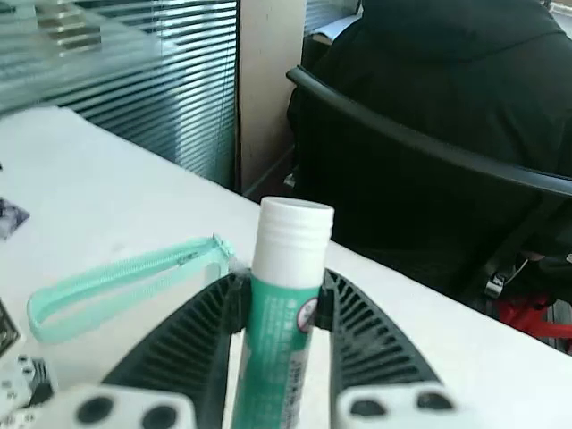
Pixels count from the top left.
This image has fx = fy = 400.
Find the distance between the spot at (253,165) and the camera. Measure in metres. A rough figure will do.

1.40 metres.

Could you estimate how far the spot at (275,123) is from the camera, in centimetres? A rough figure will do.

145 centimetres.

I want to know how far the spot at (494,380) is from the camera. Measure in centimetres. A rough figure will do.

48 centimetres.

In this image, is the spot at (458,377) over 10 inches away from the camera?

Yes.

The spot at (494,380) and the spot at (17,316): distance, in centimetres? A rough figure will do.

54 centimetres.

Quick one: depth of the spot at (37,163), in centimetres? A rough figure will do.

63 centimetres.

